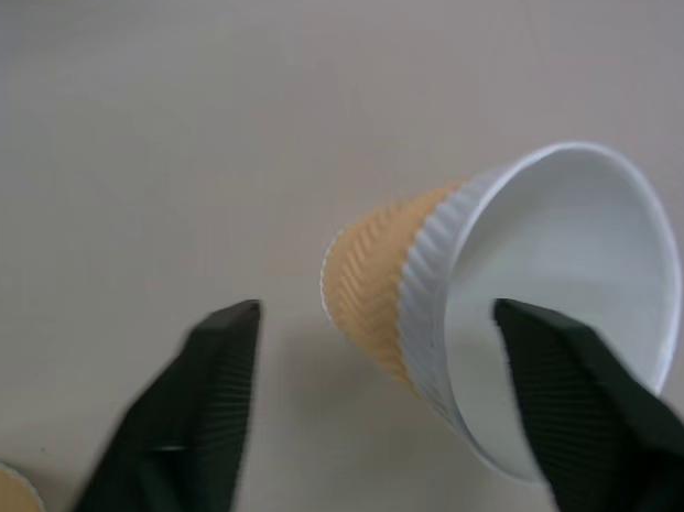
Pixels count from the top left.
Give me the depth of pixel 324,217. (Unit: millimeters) 167mm.
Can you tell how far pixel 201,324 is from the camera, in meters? Maybe 0.081m.
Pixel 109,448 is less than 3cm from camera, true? No
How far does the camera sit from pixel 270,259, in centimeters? About 15.8cm.
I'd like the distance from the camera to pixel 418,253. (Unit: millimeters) Pixel 418,253 sits about 101mm away.
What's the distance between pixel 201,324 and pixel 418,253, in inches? Roughly 2.0in.
